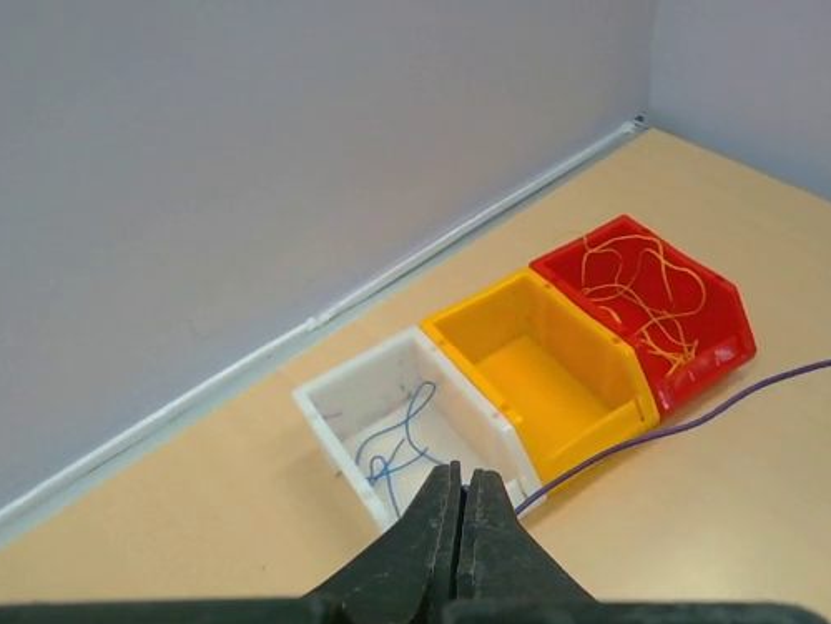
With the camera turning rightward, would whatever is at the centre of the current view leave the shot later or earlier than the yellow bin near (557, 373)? earlier
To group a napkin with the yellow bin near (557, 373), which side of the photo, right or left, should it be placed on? right
